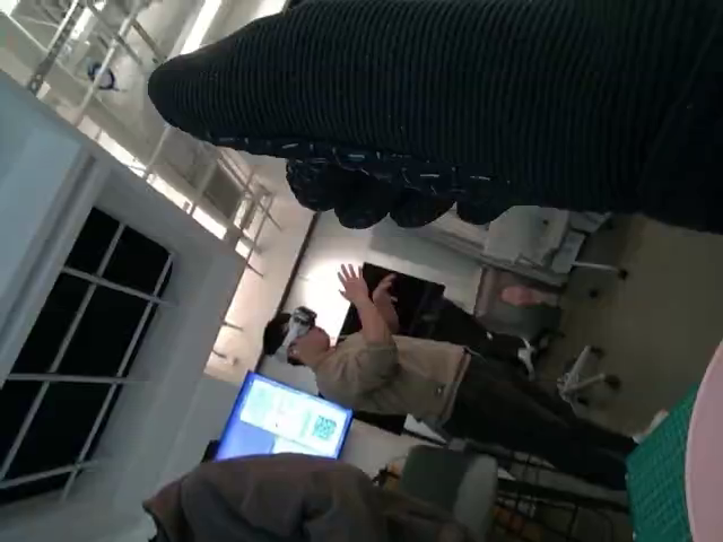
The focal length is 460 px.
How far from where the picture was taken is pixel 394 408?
146.8 cm

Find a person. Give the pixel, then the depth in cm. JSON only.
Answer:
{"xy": [384, 361], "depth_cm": 137.6}

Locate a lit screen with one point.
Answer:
(289, 418)

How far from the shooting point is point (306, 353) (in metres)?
1.534

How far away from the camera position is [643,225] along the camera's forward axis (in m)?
2.228

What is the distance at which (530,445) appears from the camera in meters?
1.408
